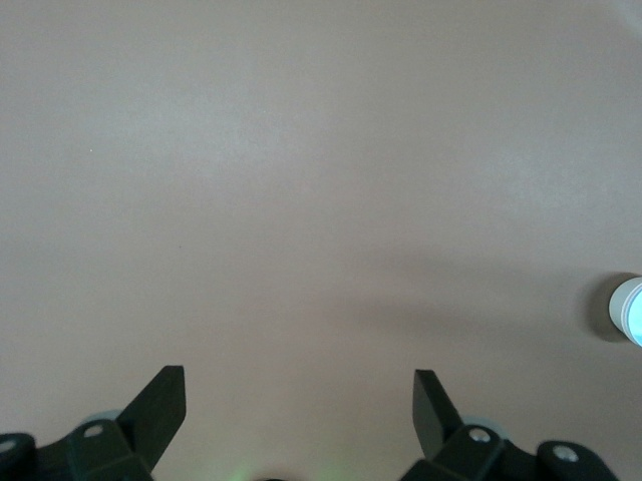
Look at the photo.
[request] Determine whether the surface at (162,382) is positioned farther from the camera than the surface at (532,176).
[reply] no
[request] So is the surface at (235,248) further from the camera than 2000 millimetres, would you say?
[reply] no
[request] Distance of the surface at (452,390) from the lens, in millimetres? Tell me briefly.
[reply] In this image, the depth of the surface at (452,390) is roughly 665 millimetres.
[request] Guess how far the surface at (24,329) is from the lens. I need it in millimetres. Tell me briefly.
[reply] The camera is separated from the surface at (24,329) by 661 millimetres.
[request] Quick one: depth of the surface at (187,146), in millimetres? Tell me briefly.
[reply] Along the camera's viewing axis, the surface at (187,146) is 621 millimetres out.
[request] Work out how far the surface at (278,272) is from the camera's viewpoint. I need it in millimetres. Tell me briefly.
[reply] The estimated depth of the surface at (278,272) from the camera is 645 millimetres.
